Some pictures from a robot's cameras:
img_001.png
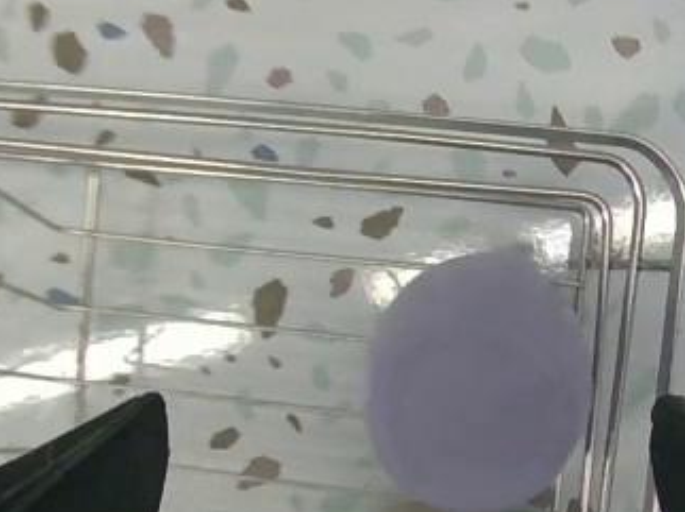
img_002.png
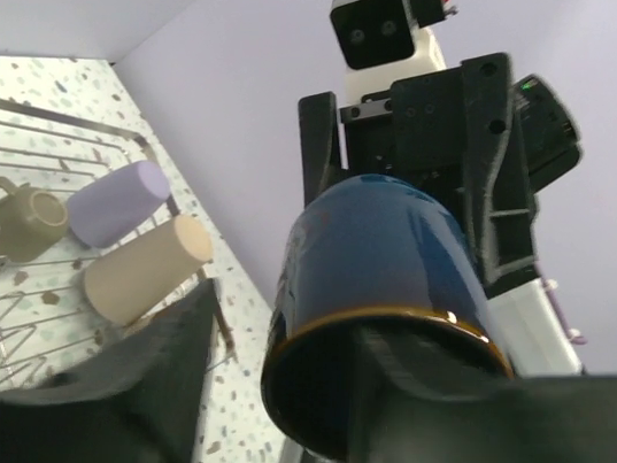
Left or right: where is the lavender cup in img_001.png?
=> Right.
